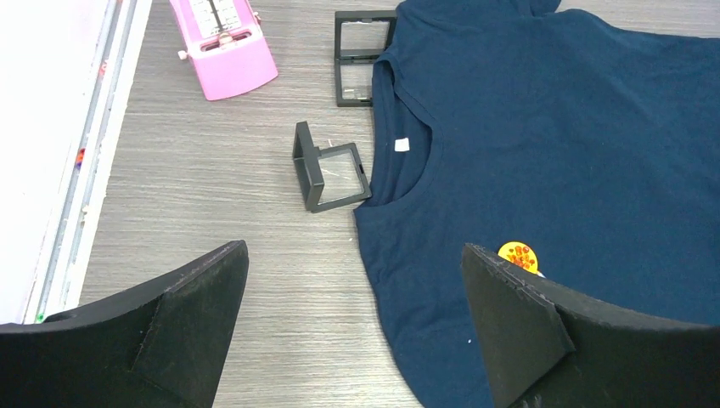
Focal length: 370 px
[INFO] sideways move to the clothing: right by 25 centimeters
[INFO] end effector advance needed to reach the clothing: 31 centimeters
